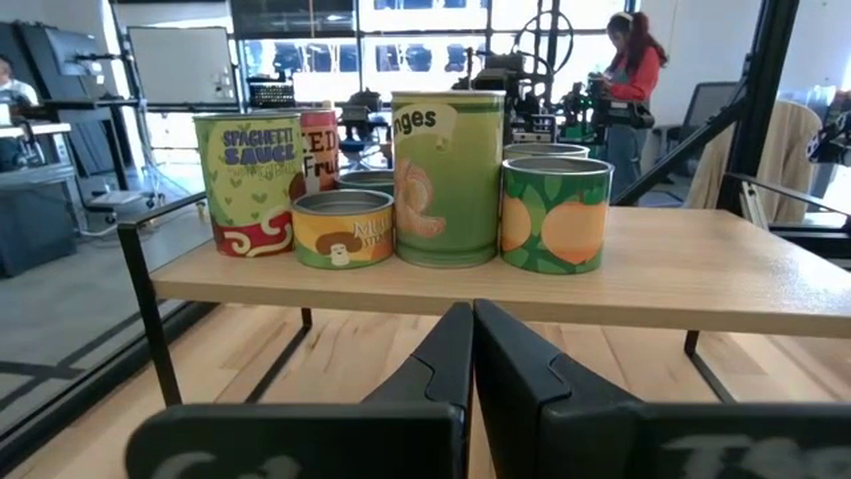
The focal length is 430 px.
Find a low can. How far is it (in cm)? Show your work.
Position in the image: (556, 186)
Opposite edges: (503, 213), (605, 217)
Size in pixels = sqrt((605 - 503)^2 + (217 - 213)^2) = 102 px
Actual size: about 5.9 cm
Depth = focal length * actual size / size in pixels = 430 * 5.9 / 102 = 24.9 cm
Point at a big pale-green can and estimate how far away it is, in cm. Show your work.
Position in the image: (447, 121)
Opposite edges: (448, 92), (448, 266)
Size in pixels = 266 - 92 = 174 px
Actual size: about 9.9 cm
Depth = focal length * actual size / size in pixels = 430 * 9.9 / 174 = 24.5 cm
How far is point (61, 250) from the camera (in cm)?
282.0
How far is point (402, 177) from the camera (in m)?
0.26
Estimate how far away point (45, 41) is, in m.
3.24
